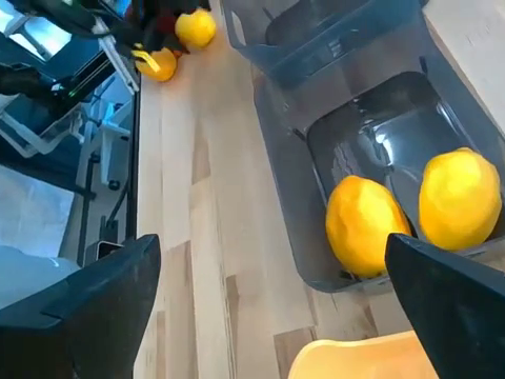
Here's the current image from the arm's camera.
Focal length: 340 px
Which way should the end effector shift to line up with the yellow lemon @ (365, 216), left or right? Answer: right
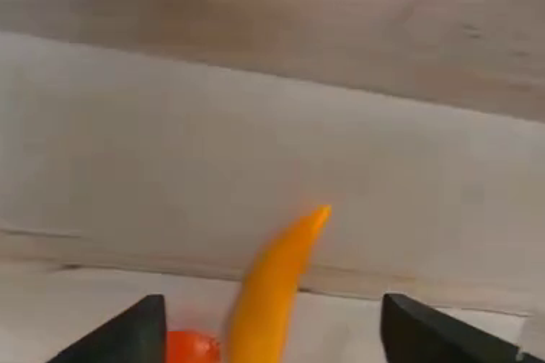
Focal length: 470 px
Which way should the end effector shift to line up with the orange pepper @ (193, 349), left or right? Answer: left
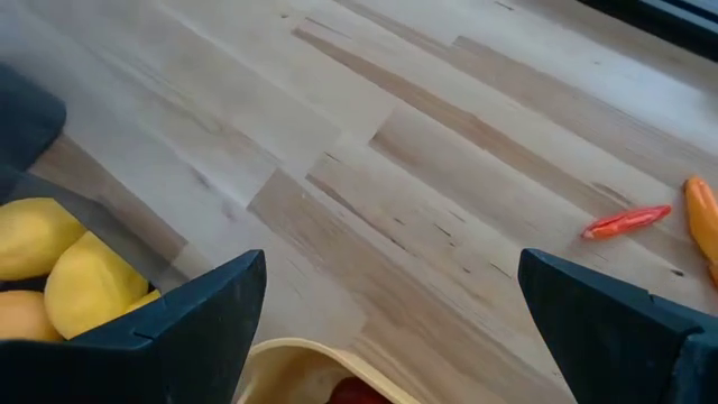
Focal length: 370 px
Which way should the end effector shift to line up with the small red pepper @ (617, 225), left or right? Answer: right
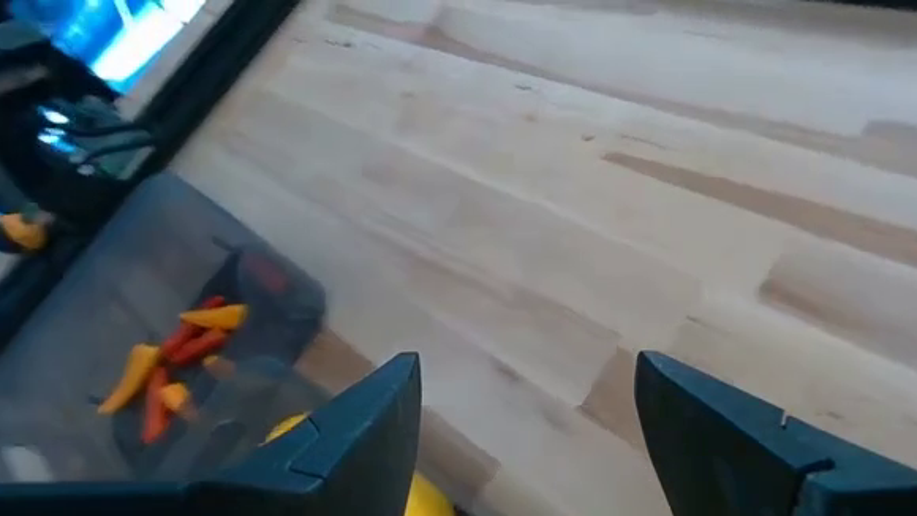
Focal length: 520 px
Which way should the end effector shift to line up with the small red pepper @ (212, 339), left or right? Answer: left
